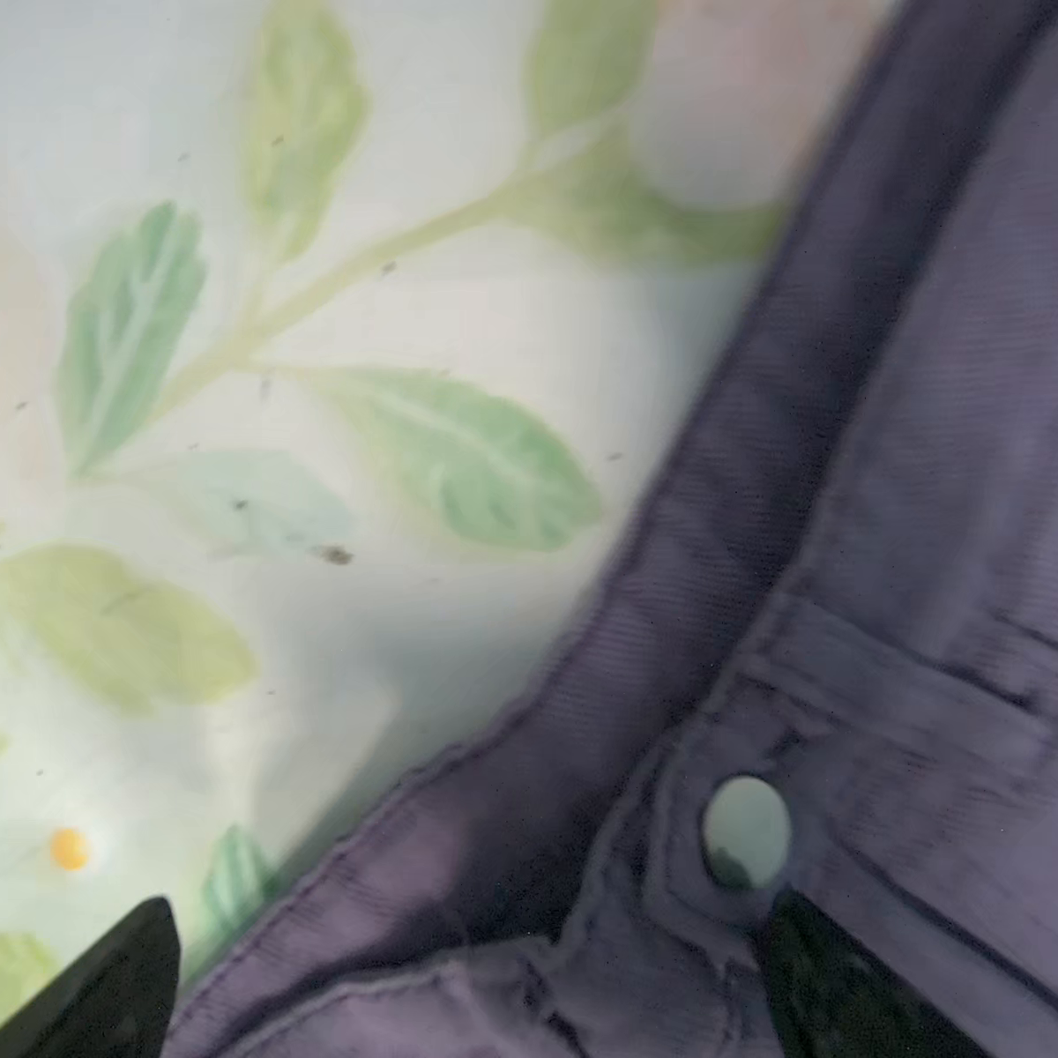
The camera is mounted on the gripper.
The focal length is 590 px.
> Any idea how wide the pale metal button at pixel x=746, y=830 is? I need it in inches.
roughly 0.6 in
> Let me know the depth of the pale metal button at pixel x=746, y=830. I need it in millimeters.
roughly 103 mm
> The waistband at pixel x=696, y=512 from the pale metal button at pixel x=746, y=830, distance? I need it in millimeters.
roughly 53 mm
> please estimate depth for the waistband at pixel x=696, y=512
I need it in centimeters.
roughly 10.9 cm
